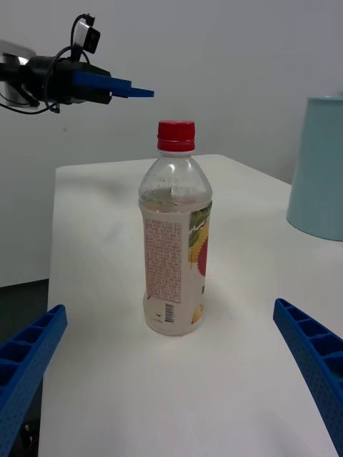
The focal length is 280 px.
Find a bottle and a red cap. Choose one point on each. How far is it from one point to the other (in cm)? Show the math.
Bottle: at (175, 202), depth ~ 22.8 cm
Red cap: at (169, 136), depth ~ 22.3 cm
Offset across the image ~ 5.3 cm
Depth offset = 22.8 - 22.3 = 0.5 cm
Straight-line distance = sqrt(offset across the image**2 + depth offset**2) = sqrt(5.3**2 + 0.5**2) = 5.3 cm
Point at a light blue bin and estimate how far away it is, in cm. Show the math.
Pixel: (316, 201)
Edges: (314, 97), (314, 235)
Size in the image = 235 - 97 = 138 px
Real size ~ 22.6 cm
Distance from the camera = focal length * real size / size in the image = 280 * 22.6 / 138 = 45.9 cm
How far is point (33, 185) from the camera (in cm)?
140.5
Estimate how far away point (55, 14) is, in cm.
112.2
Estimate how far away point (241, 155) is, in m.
1.73
